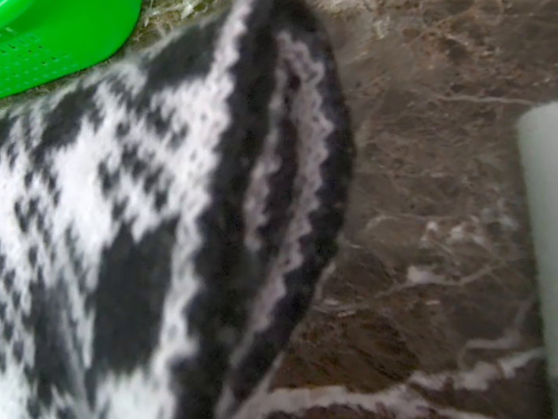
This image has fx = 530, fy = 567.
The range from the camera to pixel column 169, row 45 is 8 cm.
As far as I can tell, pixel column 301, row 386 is 22 cm from the camera.
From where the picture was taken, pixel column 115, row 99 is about 8 cm away.
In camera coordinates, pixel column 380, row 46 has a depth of 25 cm.
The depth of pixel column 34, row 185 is 10 cm.
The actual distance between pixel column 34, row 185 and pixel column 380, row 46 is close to 19 cm.
